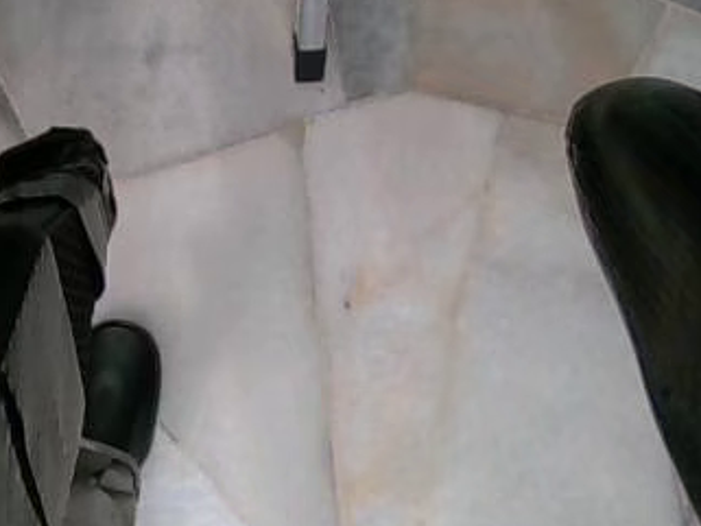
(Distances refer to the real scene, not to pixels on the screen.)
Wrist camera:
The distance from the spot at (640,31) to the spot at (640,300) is 64.0cm.
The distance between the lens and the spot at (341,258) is 64.8cm.
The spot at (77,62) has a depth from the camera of 60.8cm.
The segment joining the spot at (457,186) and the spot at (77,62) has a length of 29.1cm.
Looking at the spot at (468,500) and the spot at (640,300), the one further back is the spot at (468,500).
